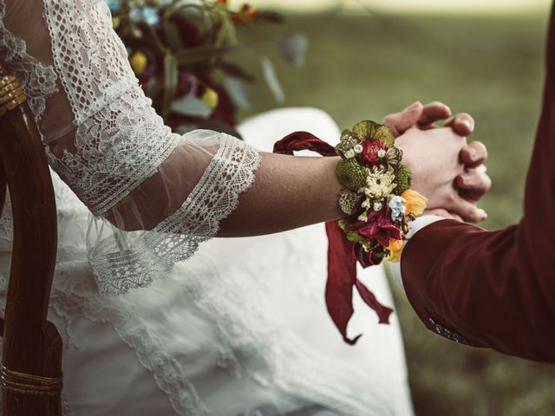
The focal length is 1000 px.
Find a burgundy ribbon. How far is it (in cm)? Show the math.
Position in the image: (336, 251)
Opposite edges: (300, 132), (357, 340)
Apparent size = √((357 - 300)² + (340 - 132)²) = 216 px
Actual size ≈ 20.3 cm
Distance = focal length × actual size / apparent size = 1000 × 20.3 / 216 = 94.0 cm
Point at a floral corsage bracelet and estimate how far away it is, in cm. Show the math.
Position in the image: (364, 211)
Opposite edges: (354, 342), (364, 120)
Apparent size = √((364 - 354)² + (342 - 120)²) = 222 px
Actual size ≈ 19.2 cm
Distance = focal length × actual size / apparent size = 1000 × 19.2 / 222 = 86.5 cm
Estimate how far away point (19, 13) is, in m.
0.768
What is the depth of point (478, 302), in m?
0.731
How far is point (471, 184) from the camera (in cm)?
99.5
